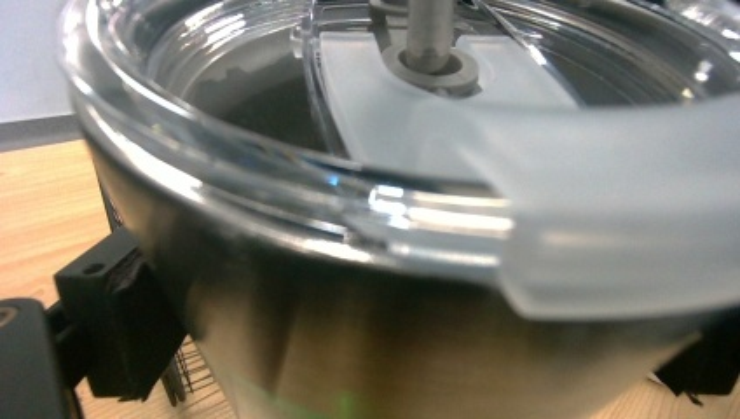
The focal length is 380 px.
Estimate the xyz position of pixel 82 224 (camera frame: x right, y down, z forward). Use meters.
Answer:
(-0.233, 0.012, 0.305)

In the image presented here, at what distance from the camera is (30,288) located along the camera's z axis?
10.01 inches

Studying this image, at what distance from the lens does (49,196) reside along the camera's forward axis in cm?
32.5

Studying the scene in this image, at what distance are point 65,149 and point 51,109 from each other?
149.8 centimetres

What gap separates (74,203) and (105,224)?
0.143ft

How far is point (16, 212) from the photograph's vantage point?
1.006ft

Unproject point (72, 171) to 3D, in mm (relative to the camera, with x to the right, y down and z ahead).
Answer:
(-279, -36, 352)

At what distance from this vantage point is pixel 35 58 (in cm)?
137.1

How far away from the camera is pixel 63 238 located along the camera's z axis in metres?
0.292

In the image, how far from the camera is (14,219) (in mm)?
301

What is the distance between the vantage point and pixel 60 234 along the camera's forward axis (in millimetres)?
294

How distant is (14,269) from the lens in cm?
26.5

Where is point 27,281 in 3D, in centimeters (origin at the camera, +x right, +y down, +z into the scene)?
(-23.6, 5.0, 25.9)

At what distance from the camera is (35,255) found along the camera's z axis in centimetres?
27.6
